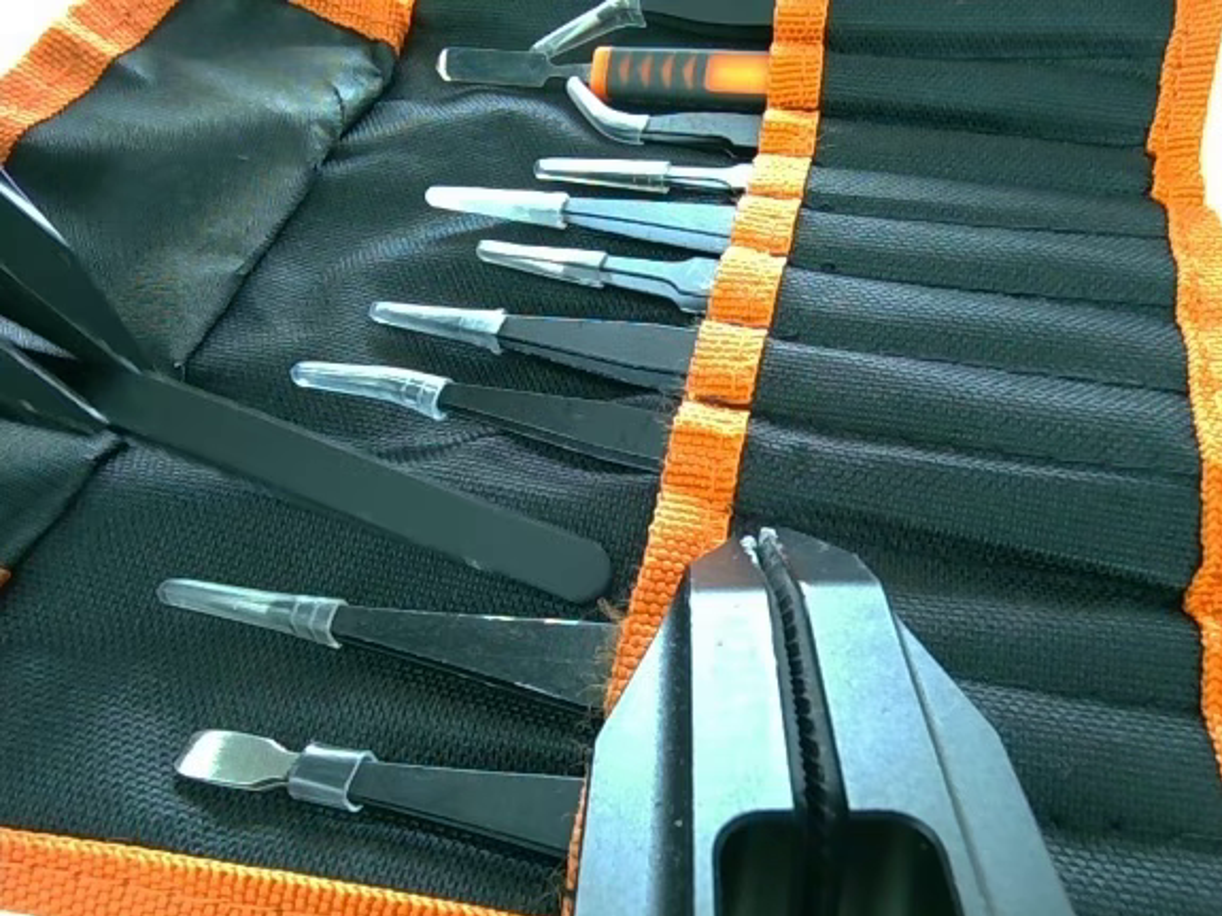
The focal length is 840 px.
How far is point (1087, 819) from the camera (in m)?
0.095
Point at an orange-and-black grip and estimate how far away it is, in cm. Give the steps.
Position in the image: (691, 79)
Edge pixels: (591, 76), (765, 81)
Size in the image = sqrt((765 - 591)^2 + (81 - 76)^2) = 174 px
Physical size: about 3.2 cm
Distance from the camera = focal length * physical size / size in the image = 840 * 3.2 / 174 = 15.4 cm
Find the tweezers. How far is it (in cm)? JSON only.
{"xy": [645, 355], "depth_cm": 13.0}
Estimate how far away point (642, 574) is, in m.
0.110
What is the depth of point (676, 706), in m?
0.068
